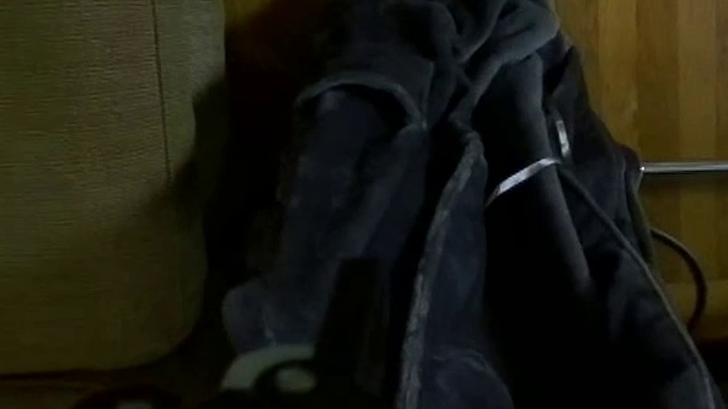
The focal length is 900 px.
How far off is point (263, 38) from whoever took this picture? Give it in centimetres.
118.2 cm.
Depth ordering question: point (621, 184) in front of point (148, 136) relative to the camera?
No.
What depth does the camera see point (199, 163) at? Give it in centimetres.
88.1 cm.
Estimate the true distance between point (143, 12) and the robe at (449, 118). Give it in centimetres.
34.0 cm.
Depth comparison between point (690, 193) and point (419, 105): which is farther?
Point (690, 193).
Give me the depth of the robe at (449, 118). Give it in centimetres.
95.8 cm.
